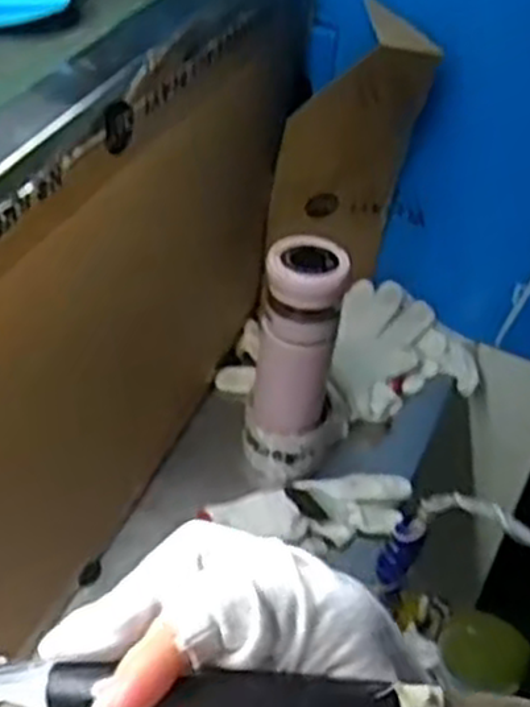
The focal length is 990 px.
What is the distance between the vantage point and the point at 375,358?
102.3 cm

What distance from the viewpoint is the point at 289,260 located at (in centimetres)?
82.2

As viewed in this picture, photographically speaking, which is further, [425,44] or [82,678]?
[425,44]

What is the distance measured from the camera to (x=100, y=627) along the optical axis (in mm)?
294

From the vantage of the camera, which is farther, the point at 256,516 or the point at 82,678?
the point at 256,516

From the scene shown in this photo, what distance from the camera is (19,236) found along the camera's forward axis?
550 millimetres

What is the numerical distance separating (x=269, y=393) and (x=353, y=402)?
0.143 m

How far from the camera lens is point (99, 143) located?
611 millimetres

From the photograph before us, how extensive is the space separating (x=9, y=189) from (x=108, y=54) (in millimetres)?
147

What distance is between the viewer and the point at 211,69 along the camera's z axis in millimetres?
726

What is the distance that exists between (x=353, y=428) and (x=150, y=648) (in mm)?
730

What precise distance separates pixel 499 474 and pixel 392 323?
0.802ft

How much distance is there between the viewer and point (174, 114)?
698 mm

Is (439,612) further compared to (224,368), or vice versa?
(224,368)

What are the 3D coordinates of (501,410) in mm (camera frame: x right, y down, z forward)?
(265, 64, 1119)

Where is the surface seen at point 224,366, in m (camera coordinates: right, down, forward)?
(-0.042, 0.013, 1.031)

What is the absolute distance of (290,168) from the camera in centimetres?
93.4

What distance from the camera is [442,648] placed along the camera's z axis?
87.1 centimetres

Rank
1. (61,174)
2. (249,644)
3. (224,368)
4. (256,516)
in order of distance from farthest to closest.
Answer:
(224,368), (256,516), (61,174), (249,644)

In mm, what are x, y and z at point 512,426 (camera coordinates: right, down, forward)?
(278, 82, 1126)

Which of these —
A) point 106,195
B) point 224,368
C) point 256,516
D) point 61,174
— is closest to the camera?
point 61,174

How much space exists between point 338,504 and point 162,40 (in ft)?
1.452
